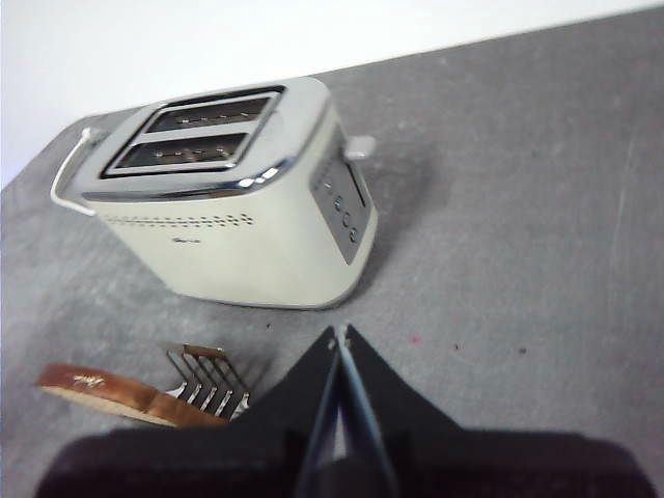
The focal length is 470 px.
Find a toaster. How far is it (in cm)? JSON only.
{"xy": [233, 202], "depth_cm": 36.0}
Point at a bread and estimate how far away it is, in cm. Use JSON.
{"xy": [113, 394], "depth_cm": 32.1}
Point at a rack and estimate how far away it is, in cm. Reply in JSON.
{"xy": [206, 381], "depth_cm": 46.4}
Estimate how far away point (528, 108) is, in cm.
58.2
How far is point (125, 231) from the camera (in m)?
0.449
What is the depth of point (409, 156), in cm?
59.7
